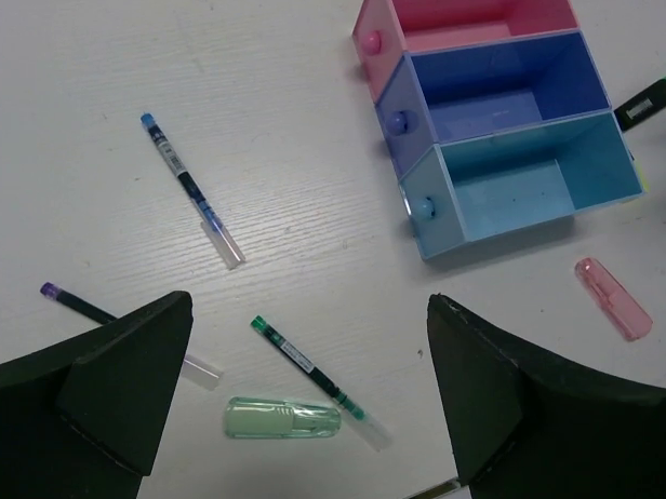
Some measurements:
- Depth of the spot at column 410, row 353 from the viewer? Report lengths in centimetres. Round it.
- About 35 centimetres
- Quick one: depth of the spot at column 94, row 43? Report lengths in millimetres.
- About 344 millimetres
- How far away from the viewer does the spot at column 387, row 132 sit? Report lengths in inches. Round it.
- About 15 inches
